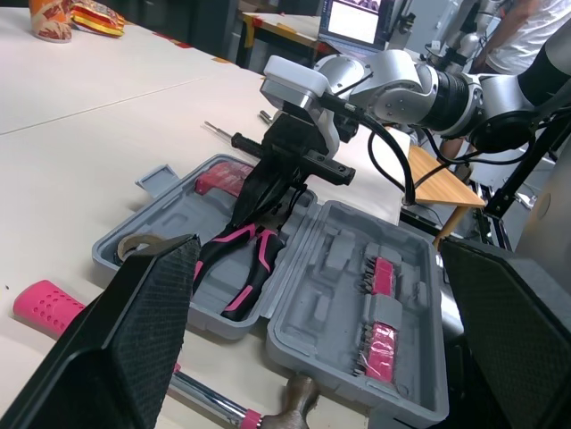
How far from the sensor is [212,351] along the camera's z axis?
0.684 ft

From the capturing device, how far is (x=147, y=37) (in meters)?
0.716

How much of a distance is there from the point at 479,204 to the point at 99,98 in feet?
3.251

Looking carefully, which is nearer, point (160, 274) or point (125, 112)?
point (160, 274)

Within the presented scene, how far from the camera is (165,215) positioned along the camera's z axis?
28.5 centimetres

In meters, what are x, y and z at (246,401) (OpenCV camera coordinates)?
(-0.026, 0.102, 0.191)

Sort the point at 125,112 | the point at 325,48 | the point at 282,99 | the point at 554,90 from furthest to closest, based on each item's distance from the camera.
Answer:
1. the point at 325,48
2. the point at 125,112
3. the point at 554,90
4. the point at 282,99

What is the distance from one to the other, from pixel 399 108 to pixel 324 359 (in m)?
0.245

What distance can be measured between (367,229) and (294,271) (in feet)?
0.383

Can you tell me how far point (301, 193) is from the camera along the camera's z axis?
341 millimetres

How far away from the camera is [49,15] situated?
1.706 feet

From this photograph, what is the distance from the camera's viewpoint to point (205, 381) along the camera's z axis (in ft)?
0.634

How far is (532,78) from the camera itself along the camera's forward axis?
35.2 centimetres

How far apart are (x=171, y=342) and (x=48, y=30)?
25.85 inches

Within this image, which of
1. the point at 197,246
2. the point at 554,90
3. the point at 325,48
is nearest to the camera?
the point at 197,246

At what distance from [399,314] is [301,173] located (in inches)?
5.56

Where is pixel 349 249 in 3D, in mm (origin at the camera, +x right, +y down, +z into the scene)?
(50, 31, 317)

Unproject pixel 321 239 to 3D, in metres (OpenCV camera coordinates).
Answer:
(0.025, 0.022, 0.317)

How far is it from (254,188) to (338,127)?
3.88 inches

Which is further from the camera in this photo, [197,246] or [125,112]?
[125,112]

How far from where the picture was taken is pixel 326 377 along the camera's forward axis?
0.203 m

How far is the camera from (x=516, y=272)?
0.072 m
